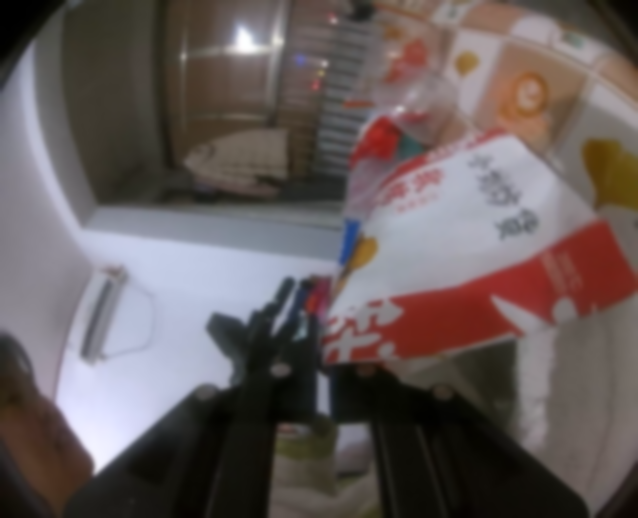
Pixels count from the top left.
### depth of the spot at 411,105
around 0.19 metres

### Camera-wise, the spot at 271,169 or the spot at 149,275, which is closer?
the spot at 149,275

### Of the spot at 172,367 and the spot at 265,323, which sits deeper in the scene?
the spot at 172,367

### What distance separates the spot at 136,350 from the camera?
around 1.45 metres

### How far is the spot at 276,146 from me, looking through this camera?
around 1.91 metres

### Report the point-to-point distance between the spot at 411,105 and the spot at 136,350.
around 2.22 metres

